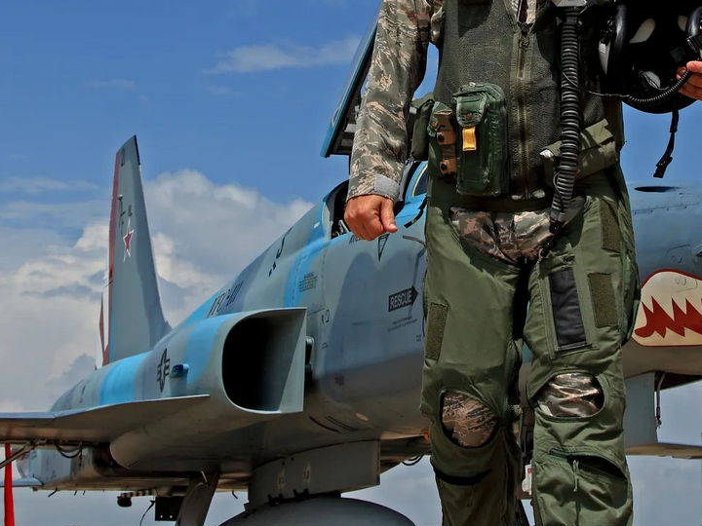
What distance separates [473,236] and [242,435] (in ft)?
22.8

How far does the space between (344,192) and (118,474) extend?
14.1 ft

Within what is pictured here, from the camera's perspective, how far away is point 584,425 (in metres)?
3.42

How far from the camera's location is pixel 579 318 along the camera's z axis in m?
3.50

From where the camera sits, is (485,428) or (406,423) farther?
(406,423)

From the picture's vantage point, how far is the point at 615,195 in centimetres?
371

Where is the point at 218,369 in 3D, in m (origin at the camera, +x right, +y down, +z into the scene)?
(-0.86, 0.69, 8.84)

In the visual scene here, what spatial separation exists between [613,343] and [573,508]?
1.45 ft

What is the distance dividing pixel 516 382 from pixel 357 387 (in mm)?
4871

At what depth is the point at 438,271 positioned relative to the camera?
369cm

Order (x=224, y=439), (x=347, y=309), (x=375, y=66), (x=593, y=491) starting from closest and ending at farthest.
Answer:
1. (x=593, y=491)
2. (x=375, y=66)
3. (x=347, y=309)
4. (x=224, y=439)

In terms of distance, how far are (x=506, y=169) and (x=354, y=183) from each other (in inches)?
19.2

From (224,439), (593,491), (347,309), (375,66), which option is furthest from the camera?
(224,439)

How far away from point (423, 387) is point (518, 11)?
1070 millimetres

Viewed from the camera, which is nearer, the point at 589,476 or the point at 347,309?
the point at 589,476

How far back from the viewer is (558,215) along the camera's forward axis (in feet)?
11.7

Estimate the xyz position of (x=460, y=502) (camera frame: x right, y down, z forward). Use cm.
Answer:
(30, 66, 374)

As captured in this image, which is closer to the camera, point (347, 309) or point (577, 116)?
point (577, 116)

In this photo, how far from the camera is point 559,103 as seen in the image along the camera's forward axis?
365 centimetres

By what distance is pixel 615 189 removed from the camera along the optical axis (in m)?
3.72

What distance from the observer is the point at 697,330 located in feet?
21.2

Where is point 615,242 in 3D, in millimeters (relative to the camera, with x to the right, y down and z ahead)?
(707, -56, 3617)

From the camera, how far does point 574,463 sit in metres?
3.40
